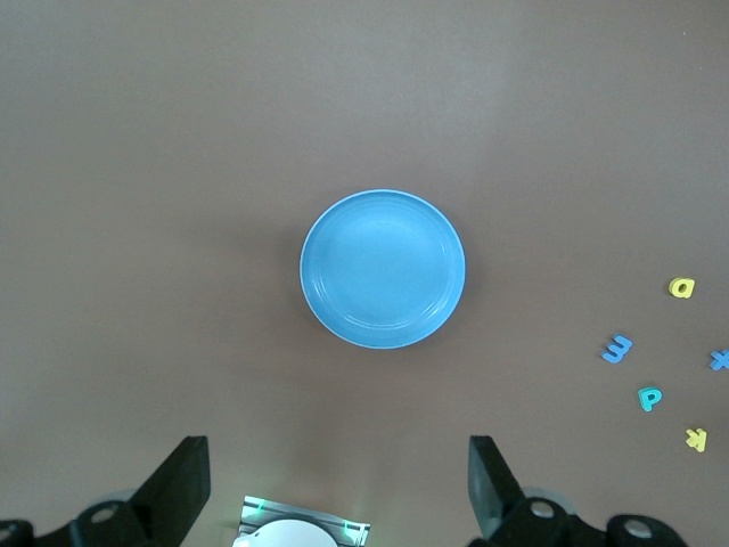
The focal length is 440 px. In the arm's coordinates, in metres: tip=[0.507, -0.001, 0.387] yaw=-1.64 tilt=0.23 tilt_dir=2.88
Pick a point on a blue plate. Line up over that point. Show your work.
Blue plate: at (383, 261)
Going straight down, the gripper lands at: (373, 230)
Gap right in the image ≈ 0.012 m
Gap up in the image ≈ -0.038 m
Image right, in the arm's axes = (cos(yaw), sin(yaw)) = (cos(-1.64), sin(-1.64)) = (-0.069, -0.998)
Image up, in the arm's axes = (-sin(yaw), cos(yaw)) = (0.998, -0.069)
Move = gap right · image right + gap up · image up = 0.012 · (-0.069, -0.998) + (-0.038) · (0.998, -0.069) = (-0.039, -0.009) m
Target = tip + move = (0.507, -0.001) + (-0.039, -0.009) = (0.468, -0.010) m
Distance to move = √((-0.039)² + (-0.009)²) = 0.040 m
Lined up before the move (within 0.02 m)? 0.040 ≥ 0.02, so no
